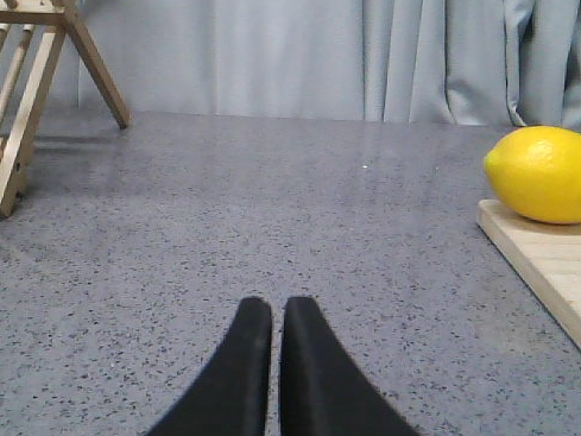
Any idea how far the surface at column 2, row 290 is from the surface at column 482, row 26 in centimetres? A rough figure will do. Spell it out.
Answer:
sixty centimetres
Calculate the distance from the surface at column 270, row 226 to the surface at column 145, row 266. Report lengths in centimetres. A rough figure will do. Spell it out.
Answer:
ten centimetres
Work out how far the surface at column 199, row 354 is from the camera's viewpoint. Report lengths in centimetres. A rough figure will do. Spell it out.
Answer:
twenty-nine centimetres
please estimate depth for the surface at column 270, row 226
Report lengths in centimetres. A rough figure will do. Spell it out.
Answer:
forty-four centimetres
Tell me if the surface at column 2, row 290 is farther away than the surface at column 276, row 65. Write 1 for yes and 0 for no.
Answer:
0
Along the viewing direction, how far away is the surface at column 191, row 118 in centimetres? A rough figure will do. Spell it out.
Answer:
seventy-four centimetres
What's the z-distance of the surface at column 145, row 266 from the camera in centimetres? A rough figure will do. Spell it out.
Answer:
thirty-seven centimetres
